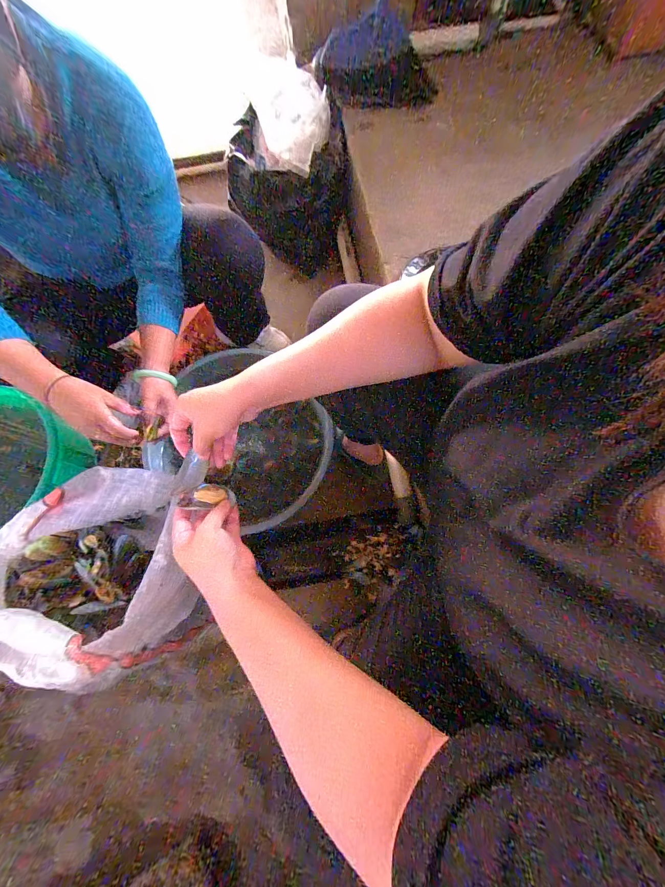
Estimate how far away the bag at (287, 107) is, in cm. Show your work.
Endpoints: (272, 55), (305, 177)
True size ≈ 34.2 cm
Size in the image = √((305 - 272)² + (177 - 55)²) = 126 px
Focal length ≈ 310 px
Depth = focal length × true size / size in the image = 310 × 34.2 / 126 = 84.1 cm
